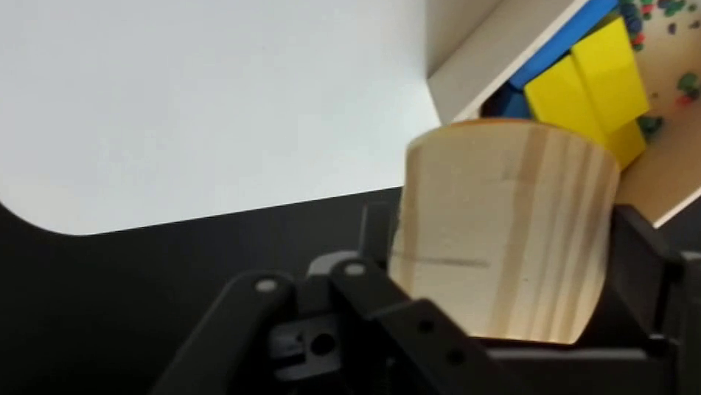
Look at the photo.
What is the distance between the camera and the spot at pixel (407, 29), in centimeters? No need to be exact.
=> From the lens, the spot at pixel (407, 29) is about 28 centimeters away.
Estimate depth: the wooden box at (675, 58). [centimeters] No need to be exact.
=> The range from the camera to the wooden box at (675, 58) is 29 centimeters.
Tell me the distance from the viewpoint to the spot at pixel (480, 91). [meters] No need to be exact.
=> The spot at pixel (480, 91) appears at a camera distance of 0.24 meters.
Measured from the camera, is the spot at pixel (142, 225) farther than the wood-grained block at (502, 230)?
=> Yes.
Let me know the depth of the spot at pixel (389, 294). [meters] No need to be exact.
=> The distance from the camera to the spot at pixel (389, 294) is 0.11 meters.
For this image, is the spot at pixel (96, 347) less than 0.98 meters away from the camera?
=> Yes.
